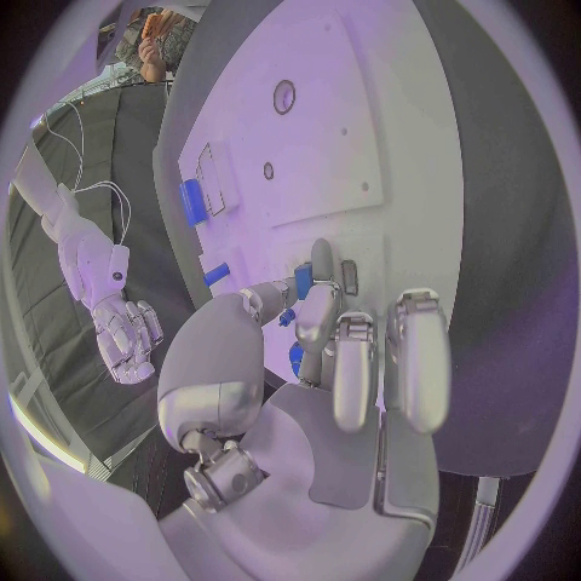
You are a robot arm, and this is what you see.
Would you say the point at (294, 137) or the point at (306, 226) is farther from the camera?
Answer: The point at (306, 226).
Measure how much further back the point at (170, 306) is relative to the point at (407, 272).
Answer: 87.3 centimetres.
How far is it from the point at (170, 306) over to the point at (368, 228)?
Answer: 127.8 centimetres.
Distance from camera to the point at (368, 228): does it exceed 6.5 centimetres? (Y/N)
Answer: Y.
distance from camera to the point at (305, 122)?
Answer: 9.3 centimetres.
How far off is the point at (390, 295) from whoever took this picture?
Answer: 11.3 centimetres.
